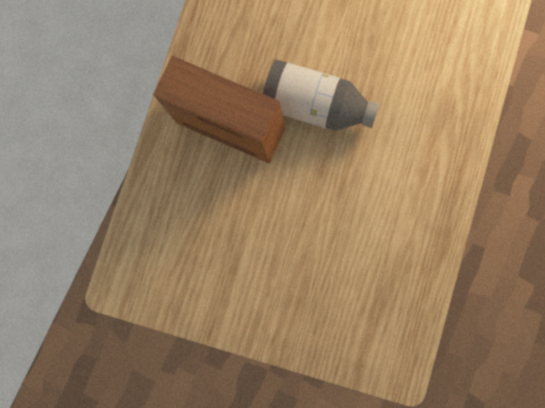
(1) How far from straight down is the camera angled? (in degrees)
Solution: Roughly 9 deg.
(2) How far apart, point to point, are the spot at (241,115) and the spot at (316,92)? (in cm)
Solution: Roughly 10.4 cm.
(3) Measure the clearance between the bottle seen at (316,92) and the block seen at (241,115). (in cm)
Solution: Roughly 0.6 cm.
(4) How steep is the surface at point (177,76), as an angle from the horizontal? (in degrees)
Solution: Roughly 0 deg.
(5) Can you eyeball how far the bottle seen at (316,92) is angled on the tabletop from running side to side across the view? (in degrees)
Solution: Roughly 18 deg.
